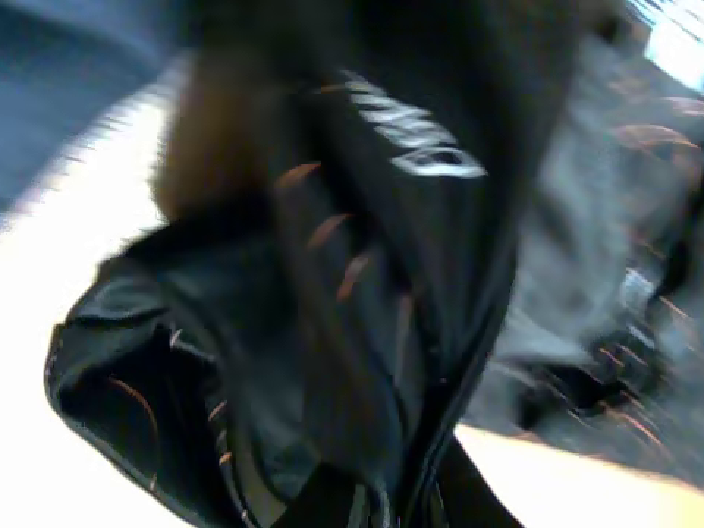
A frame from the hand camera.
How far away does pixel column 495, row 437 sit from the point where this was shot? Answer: Approximately 267 mm
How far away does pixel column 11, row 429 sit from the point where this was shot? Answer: Approximately 213 mm
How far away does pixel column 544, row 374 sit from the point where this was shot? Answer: Approximately 244 mm
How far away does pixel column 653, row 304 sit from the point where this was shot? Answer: Approximately 223 mm
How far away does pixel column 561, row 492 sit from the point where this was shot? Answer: Approximately 305 mm
